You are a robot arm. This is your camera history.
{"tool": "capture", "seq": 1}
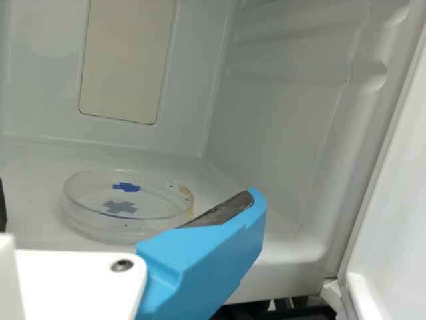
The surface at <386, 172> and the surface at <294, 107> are 12 cm apart.
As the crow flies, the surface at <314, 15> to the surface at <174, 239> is 27 cm.
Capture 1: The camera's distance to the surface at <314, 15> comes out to 27 cm.
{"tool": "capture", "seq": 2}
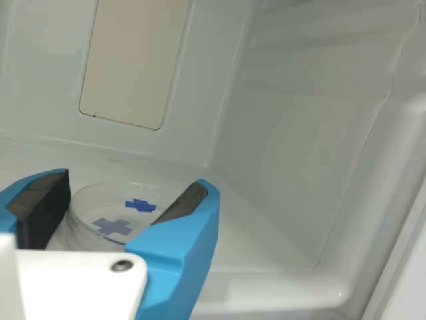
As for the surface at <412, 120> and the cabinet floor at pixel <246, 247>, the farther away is the cabinet floor at pixel <246, 247>.
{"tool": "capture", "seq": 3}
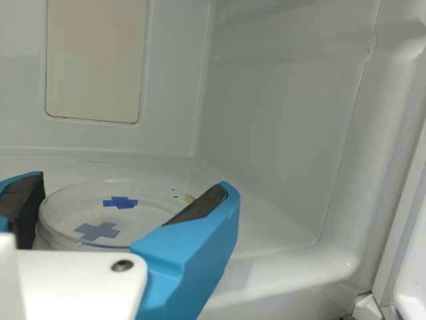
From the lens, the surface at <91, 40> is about 33 cm away.
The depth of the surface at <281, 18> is 26 cm.
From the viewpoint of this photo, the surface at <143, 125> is 38 cm away.
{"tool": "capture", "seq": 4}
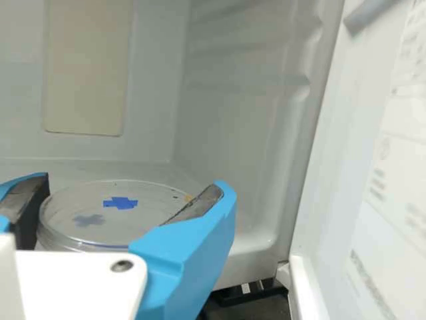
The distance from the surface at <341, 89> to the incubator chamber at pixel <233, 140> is 16 cm.
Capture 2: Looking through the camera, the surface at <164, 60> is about 38 cm away.
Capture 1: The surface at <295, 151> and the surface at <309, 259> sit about 10 cm from each other.
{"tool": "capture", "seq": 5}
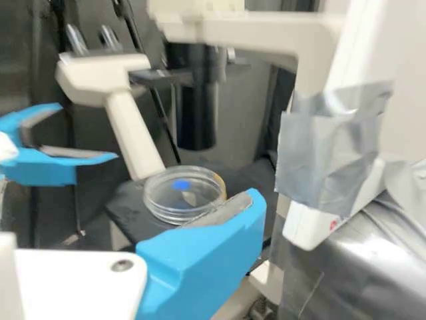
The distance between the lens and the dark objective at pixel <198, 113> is 28 cm.
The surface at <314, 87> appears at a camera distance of 17 cm.
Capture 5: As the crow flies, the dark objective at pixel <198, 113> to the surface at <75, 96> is 25 cm.
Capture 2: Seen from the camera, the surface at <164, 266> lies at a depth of 7 cm.
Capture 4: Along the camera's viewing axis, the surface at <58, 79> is 39 cm out.
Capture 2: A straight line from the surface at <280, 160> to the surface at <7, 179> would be 24 cm long.
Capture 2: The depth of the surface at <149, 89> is 38 cm.
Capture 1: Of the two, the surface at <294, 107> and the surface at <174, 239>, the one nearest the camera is the surface at <174, 239>.
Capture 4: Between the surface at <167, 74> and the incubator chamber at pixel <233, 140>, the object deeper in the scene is the surface at <167, 74>.
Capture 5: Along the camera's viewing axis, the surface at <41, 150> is 31 cm out.
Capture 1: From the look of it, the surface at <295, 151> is 28 cm from the camera.
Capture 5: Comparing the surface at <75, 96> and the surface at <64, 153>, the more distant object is the surface at <75, 96>.
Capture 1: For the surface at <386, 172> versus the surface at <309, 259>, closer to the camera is the surface at <386, 172>.
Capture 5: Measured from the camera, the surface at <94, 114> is 79 cm away.
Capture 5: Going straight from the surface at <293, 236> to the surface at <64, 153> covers 26 cm.
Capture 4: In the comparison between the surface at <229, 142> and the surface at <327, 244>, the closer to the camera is the surface at <327, 244>.
